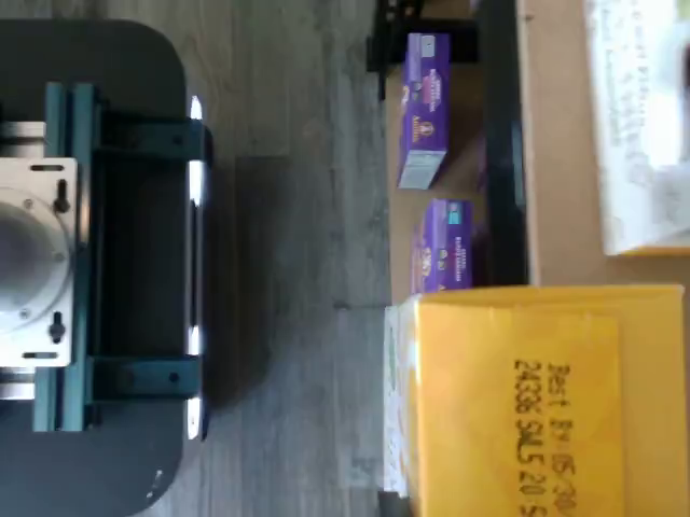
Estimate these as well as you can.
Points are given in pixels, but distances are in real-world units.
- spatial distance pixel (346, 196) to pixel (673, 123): 83 centimetres
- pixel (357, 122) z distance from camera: 105 centimetres
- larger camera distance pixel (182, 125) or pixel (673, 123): pixel (182, 125)
